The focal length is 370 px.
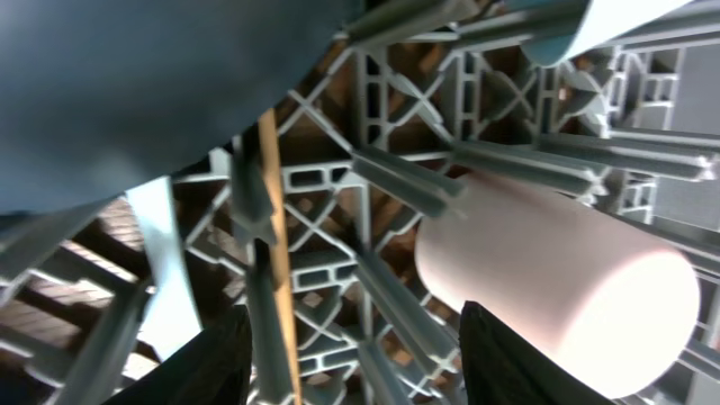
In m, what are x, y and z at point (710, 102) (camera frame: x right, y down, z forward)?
(0.202, -0.056, 0.207)

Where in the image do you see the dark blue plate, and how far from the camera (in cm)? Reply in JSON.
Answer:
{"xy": [135, 91], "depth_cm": 6.5}

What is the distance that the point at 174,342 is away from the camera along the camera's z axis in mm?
151

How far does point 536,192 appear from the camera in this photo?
14.9 centimetres

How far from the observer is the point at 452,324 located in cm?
20.9

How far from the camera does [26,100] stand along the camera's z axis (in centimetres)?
5.8

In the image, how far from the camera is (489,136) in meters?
0.192

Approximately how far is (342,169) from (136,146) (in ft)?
0.338

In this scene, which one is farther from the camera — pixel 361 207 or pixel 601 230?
pixel 361 207

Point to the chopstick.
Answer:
(277, 225)

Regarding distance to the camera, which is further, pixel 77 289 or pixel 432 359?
pixel 77 289

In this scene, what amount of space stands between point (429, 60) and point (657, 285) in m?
0.129

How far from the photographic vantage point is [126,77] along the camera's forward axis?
0.062 metres

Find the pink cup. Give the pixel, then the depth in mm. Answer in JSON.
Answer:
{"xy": [551, 271], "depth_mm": 119}

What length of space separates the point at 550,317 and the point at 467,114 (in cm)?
10.3

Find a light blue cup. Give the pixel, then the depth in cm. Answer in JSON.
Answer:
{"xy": [586, 23], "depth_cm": 9.0}

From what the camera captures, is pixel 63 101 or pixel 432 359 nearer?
pixel 63 101

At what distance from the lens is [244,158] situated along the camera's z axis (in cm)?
15.2

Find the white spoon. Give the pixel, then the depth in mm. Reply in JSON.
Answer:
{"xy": [158, 259], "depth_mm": 139}

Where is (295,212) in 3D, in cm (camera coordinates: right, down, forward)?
(-2.7, 0.5, 16.1)

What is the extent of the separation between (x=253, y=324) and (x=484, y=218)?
0.099 meters

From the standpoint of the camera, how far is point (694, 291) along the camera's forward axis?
0.116 m
